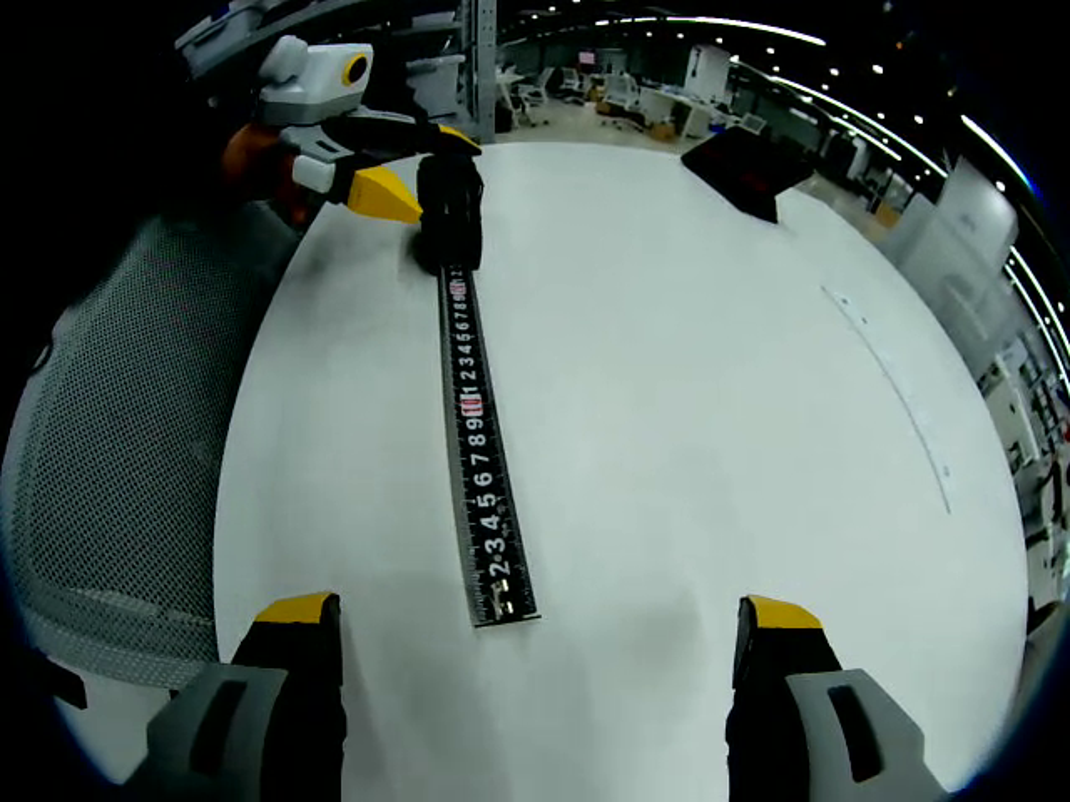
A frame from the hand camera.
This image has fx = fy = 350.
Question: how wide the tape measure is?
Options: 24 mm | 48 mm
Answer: 24 mm

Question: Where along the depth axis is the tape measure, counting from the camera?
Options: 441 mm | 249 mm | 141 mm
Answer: 141 mm

